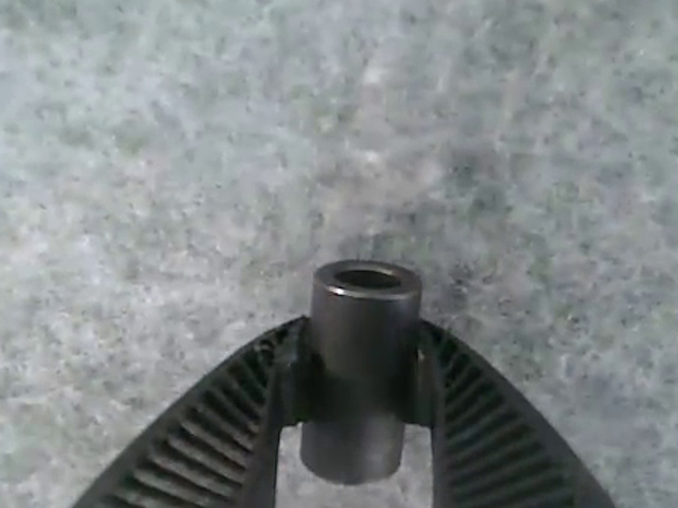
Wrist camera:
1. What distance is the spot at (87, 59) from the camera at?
approx. 12.8 centimetres
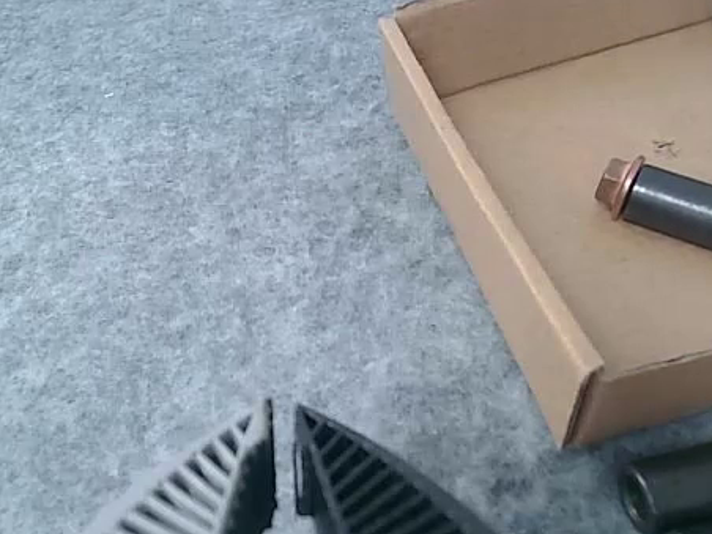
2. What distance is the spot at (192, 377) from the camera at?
approx. 23.9 centimetres
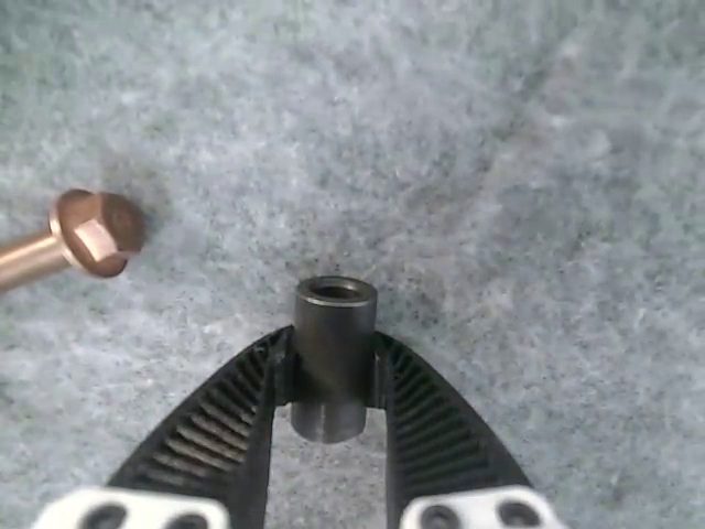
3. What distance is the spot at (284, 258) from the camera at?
approx. 12.1 centimetres
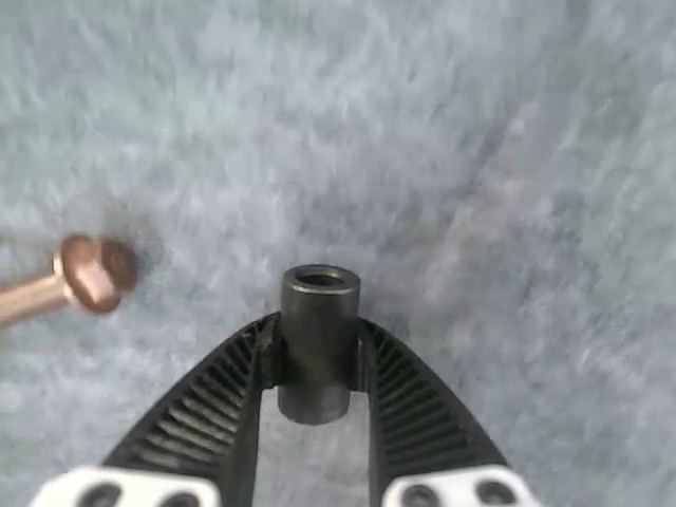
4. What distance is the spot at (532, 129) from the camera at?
approx. 11.9 centimetres
